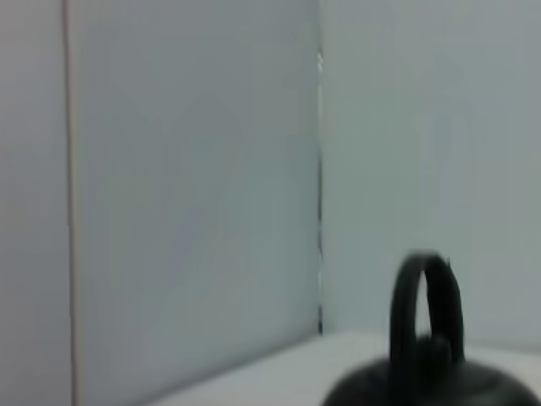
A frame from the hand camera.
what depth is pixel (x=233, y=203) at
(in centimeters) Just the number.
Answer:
83.0
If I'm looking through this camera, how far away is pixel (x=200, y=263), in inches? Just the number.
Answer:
31.0
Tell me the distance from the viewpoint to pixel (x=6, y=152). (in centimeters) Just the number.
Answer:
59.0
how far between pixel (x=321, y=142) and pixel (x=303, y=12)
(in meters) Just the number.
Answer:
0.146
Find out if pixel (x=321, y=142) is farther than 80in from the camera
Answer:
no
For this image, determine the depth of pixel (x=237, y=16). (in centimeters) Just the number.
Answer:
82.3
